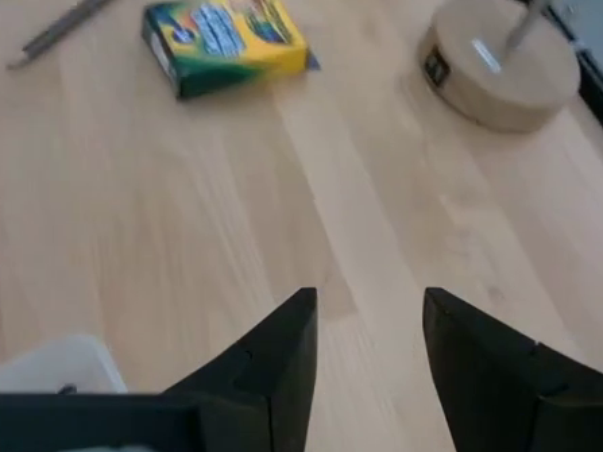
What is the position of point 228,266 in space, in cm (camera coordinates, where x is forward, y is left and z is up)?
(26.7, 4.3, -2.4)

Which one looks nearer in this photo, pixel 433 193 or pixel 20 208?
pixel 20 208

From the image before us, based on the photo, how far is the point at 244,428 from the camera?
0.048 m

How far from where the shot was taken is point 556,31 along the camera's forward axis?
38.6cm

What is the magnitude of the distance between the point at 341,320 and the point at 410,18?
1.000 ft

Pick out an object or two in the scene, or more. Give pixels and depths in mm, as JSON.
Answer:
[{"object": "crayon box", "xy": [224, 38], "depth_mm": 317}]

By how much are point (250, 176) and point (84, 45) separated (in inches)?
6.21

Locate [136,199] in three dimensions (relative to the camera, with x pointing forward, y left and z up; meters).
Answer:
(0.277, 0.101, 0.017)

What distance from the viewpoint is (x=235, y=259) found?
0.887 feet

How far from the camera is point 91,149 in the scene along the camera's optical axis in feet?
0.941

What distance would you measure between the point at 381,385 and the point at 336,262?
79 millimetres

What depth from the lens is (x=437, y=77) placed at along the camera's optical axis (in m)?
0.359

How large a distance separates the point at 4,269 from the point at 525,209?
13.67 inches

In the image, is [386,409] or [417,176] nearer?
[386,409]

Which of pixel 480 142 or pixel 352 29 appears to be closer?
pixel 480 142

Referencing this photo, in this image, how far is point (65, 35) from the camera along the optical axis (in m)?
0.325

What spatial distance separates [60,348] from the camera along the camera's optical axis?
0.230 m

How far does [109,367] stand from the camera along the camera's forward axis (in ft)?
0.752
